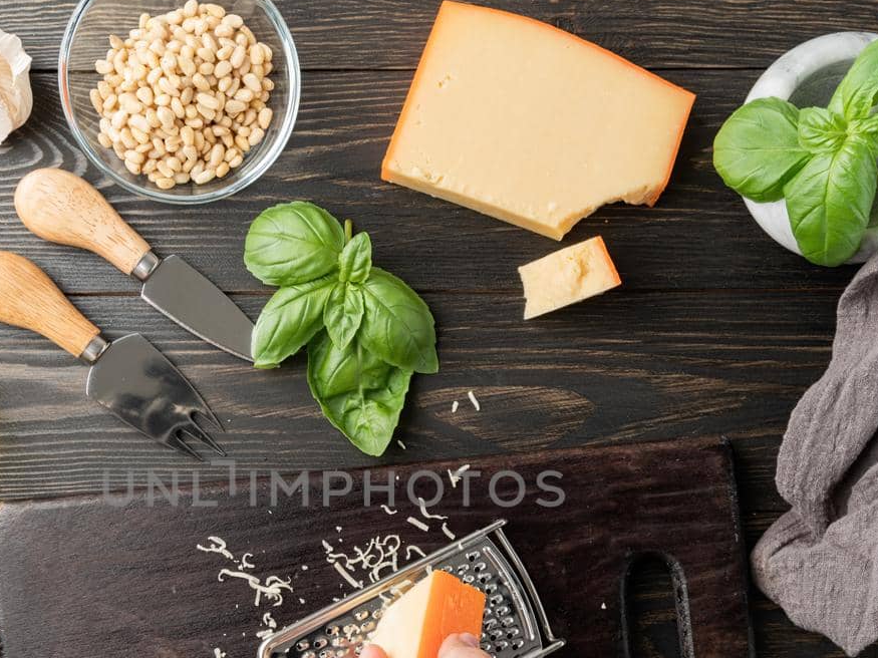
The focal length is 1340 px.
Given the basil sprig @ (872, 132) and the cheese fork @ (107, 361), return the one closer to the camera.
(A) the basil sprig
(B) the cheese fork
A
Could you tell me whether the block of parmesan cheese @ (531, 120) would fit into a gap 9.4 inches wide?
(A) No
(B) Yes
B
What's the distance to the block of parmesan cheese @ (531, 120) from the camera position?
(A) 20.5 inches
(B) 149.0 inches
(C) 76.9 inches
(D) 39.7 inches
A
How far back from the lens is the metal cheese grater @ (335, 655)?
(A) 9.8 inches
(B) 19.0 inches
B
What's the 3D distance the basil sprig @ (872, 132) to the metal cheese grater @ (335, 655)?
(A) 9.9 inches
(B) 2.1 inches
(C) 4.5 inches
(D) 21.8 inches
A
